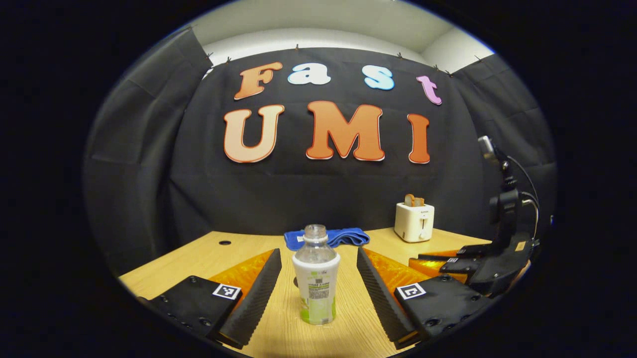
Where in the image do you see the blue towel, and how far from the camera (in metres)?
(343, 236), 0.579 metres

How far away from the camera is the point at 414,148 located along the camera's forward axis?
0.697m

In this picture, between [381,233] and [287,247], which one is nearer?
[287,247]

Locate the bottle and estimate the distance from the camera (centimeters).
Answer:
(316, 278), 16.4 centimeters

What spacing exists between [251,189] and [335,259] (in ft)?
1.881

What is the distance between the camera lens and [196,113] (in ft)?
2.141

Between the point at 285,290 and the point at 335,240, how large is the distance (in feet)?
1.077

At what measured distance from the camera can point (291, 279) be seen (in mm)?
316

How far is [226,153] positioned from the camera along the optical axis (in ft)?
2.118

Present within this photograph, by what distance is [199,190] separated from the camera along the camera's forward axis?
0.631m

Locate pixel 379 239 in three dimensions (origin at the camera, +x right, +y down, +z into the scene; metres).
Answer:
(0.259, 0.280, 0.596)

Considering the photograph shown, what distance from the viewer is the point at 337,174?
67.1cm

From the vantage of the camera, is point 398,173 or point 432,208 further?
point 398,173

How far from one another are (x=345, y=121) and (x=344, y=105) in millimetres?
107

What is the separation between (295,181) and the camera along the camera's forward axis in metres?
0.660

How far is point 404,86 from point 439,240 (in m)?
0.976

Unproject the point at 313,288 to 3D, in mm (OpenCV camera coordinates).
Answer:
(-6, 160, 166)

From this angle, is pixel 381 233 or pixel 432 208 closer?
pixel 432 208

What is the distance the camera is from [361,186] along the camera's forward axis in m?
0.693
